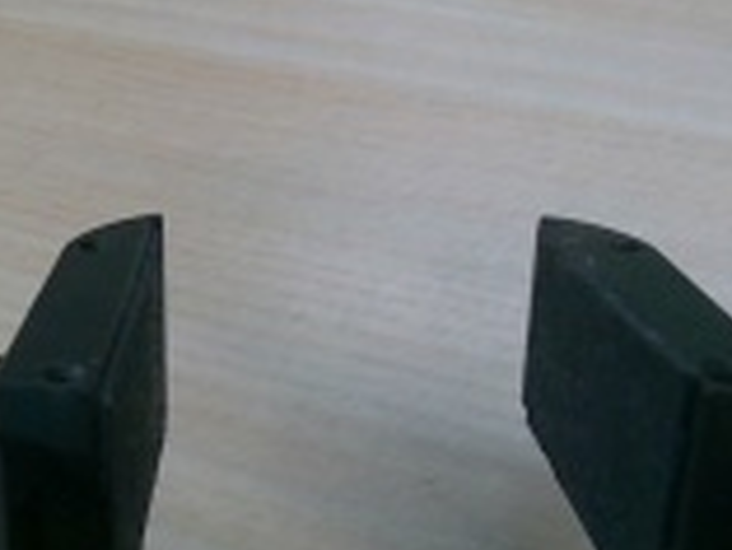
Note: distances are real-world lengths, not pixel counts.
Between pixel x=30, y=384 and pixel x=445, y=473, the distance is 0.071 m.
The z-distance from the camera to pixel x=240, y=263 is 0.147 m.
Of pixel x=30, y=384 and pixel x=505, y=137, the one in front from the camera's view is pixel x=30, y=384.
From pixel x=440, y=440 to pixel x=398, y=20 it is 0.070 m.
